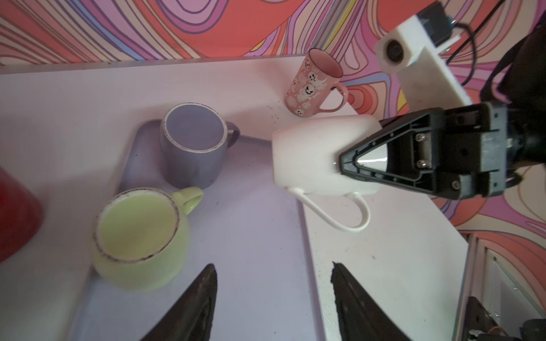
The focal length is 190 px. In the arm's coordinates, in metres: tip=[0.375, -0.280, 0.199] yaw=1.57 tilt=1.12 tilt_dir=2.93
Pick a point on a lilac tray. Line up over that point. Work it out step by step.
Lilac tray: at (251, 230)
Spot straight below the gripper: (212, 298)
Error right in the image ≈ 0.043 m
Error up in the image ≈ 0.081 m
Image right, in the arm's axes = (cos(yaw), sin(yaw)) = (cos(1.57), sin(1.57)) = (0.001, 1.000)
Image up, in the arm's axes = (-sin(yaw), cos(yaw)) = (-1.000, 0.001)
Move = error right × image right + error up × image up = 0.043 × (0.001, 1.000) + 0.081 × (-1.000, 0.001) = (-0.081, 0.043) m
Target = tip + move = (0.375, -0.280) + (-0.081, 0.043) = (0.294, -0.237) m
Length of the move = √((-0.081)² + 0.043²) = 0.092 m
Lined up to begin with (within 0.02 m)? 0.092 ≥ 0.02, so no
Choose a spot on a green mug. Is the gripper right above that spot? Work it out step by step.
Green mug: at (138, 236)
Spot straight below the gripper: (212, 298)
Error right in the image ≈ -0.078 m
Error up in the image ≈ 0.033 m
Image right, in the arm's axes = (cos(yaw), sin(yaw)) = (cos(1.57), sin(1.57)) = (0.001, 1.000)
Image up, in the arm's axes = (-sin(yaw), cos(yaw)) = (-1.000, 0.001)
Move = error right × image right + error up × image up = -0.078 × (0.001, 1.000) + 0.033 × (-1.000, 0.001) = (-0.033, -0.078) m
Target = tip + move = (0.375, -0.280) + (-0.033, -0.078) = (0.342, -0.358) m
Length of the move = √((-0.033)² + (-0.078)²) = 0.085 m
Lined up (within 0.02 m)? 0.085 ≥ 0.02, so no
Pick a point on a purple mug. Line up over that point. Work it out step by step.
Purple mug: at (192, 153)
Spot straight below the gripper: (212, 298)
Error right in the image ≈ -0.058 m
Error up in the image ≈ 0.125 m
Image right, in the arm's axes = (cos(yaw), sin(yaw)) = (cos(1.57), sin(1.57)) = (0.001, 1.000)
Image up, in the arm's axes = (-sin(yaw), cos(yaw)) = (-1.000, 0.001)
Move = error right × image right + error up × image up = -0.058 × (0.001, 1.000) + 0.125 × (-1.000, 0.001) = (-0.125, -0.058) m
Target = tip + move = (0.375, -0.280) + (-0.125, -0.058) = (0.250, -0.338) m
Length of the move = √((-0.125)² + (-0.058)²) = 0.138 m
Lined up to begin with (within 0.02 m)? 0.138 ≥ 0.02, so no
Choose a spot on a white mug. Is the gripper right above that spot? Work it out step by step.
White mug: at (307, 159)
Spot straight below the gripper: (212, 298)
Error right in the image ≈ 0.044 m
Error up in the image ≈ 0.095 m
Image right, in the arm's axes = (cos(yaw), sin(yaw)) = (cos(1.57), sin(1.57)) = (0.001, 1.000)
Image up, in the arm's axes = (-sin(yaw), cos(yaw)) = (-1.000, 0.001)
Move = error right × image right + error up × image up = 0.044 × (0.001, 1.000) + 0.095 × (-1.000, 0.001) = (-0.095, 0.044) m
Target = tip + move = (0.375, -0.280) + (-0.095, 0.044) = (0.280, -0.236) m
Length of the move = √((-0.095)² + 0.044²) = 0.105 m
Lined up (within 0.02 m)? 0.105 ≥ 0.02, so no
